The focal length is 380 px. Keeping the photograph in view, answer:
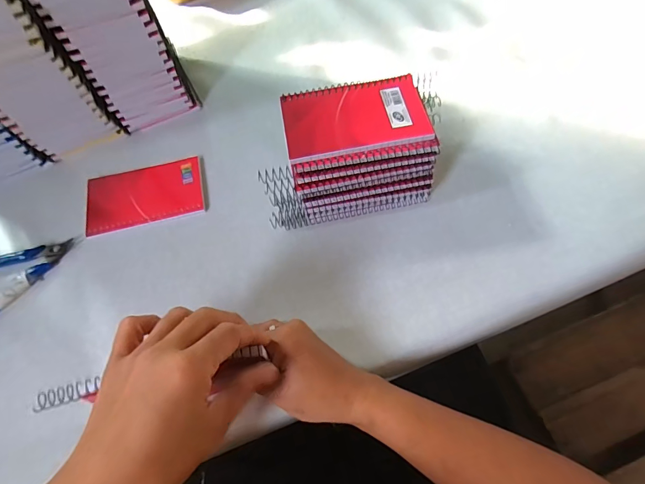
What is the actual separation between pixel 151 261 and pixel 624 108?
1.875 feet

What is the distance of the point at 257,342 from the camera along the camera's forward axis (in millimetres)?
263

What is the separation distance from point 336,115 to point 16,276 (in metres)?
0.36

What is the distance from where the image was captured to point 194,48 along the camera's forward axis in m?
0.56

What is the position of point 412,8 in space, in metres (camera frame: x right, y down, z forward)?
(0.131, -0.340, 0.548)

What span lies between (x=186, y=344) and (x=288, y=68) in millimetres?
420

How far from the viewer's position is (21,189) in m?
0.45

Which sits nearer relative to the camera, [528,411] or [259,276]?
[259,276]

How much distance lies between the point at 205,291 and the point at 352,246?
0.15 metres

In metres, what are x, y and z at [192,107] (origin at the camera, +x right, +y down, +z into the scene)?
(-0.169, -0.174, 0.487)

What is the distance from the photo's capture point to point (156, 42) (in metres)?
0.41

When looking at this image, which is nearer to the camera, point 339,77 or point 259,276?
point 259,276

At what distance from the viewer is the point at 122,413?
0.20 meters

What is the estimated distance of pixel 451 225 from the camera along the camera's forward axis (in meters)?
0.39

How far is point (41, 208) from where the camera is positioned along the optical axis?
43.3 cm

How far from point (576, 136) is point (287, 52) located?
386mm

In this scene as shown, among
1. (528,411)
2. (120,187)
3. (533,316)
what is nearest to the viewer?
(533,316)

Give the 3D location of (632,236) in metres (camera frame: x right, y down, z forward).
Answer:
(0.307, -0.006, 0.372)

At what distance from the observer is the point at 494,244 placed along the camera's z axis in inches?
14.79

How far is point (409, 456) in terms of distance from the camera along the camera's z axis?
27.9 centimetres

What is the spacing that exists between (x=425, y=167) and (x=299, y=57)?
28.9 centimetres

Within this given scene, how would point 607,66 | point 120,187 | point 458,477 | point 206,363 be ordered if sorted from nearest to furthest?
point 206,363 → point 458,477 → point 120,187 → point 607,66
